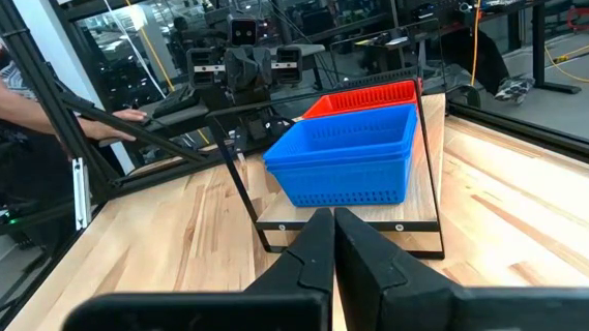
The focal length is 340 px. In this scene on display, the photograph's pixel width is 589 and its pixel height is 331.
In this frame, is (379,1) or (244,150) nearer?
(244,150)

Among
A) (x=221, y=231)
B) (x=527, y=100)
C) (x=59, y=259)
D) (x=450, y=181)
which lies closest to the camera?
(x=450, y=181)

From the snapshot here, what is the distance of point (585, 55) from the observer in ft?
11.067

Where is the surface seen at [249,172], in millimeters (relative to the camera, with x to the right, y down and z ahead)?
(-86, 13, 658)

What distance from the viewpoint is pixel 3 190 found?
0.738 m

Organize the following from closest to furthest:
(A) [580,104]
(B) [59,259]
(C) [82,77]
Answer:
(B) [59,259] → (A) [580,104] → (C) [82,77]

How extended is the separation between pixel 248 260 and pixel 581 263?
1.062ft

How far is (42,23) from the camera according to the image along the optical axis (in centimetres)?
328.9

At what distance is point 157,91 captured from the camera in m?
3.617

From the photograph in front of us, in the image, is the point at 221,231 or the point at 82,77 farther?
the point at 82,77

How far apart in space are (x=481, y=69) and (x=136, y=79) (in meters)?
3.405

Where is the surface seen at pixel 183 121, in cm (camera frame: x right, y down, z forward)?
(-35.9, -14.3, 110.2)

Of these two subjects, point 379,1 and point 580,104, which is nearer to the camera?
point 580,104

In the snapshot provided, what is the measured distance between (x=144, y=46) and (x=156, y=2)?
1.479 ft

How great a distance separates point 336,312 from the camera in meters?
0.296

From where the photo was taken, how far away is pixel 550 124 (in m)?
2.301

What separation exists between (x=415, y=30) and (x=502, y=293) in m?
2.778

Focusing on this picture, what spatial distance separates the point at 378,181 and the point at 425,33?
2458 millimetres

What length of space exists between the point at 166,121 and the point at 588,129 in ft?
8.326

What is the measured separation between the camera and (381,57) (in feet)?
9.024

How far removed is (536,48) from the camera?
2939 mm

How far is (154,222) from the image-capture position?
57.6 cm

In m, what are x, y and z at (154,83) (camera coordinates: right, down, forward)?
(-1.471, -0.869, 3.570)
